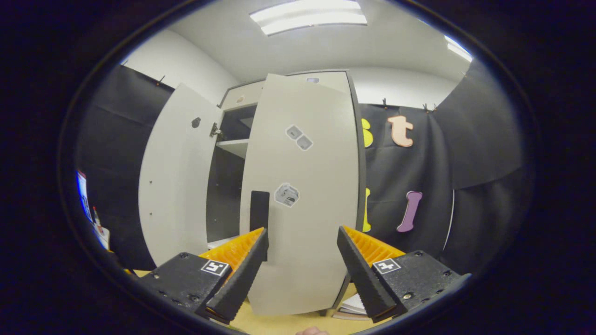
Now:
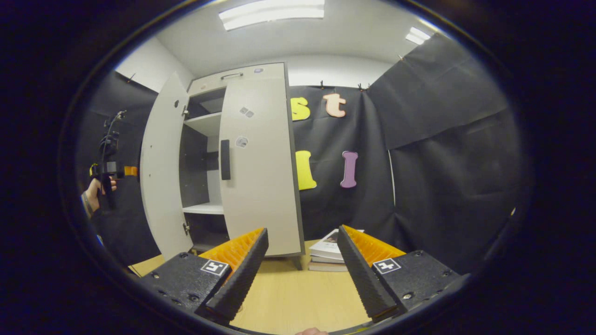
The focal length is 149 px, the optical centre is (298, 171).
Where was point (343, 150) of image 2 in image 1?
[408, 190]
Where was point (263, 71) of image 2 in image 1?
[319, 81]
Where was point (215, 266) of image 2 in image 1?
on the gripper
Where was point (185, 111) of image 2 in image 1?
[217, 131]
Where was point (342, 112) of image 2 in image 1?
[410, 141]
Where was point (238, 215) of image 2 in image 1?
[270, 278]
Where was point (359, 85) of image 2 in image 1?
[425, 106]
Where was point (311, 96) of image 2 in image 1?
[374, 117]
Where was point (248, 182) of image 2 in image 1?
[289, 248]
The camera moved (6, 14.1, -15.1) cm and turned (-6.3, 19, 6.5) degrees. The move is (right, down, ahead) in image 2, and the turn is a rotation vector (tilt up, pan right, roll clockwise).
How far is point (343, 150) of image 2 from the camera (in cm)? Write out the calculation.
Same point in image 1: (408, 190)
Lens distortion: too large to triangulate
Depth by eye: about 102.8 cm
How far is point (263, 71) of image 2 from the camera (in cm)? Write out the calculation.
Same point in image 1: (319, 81)
Lens distortion: too large to triangulate
Depth by eye: about 52.3 cm
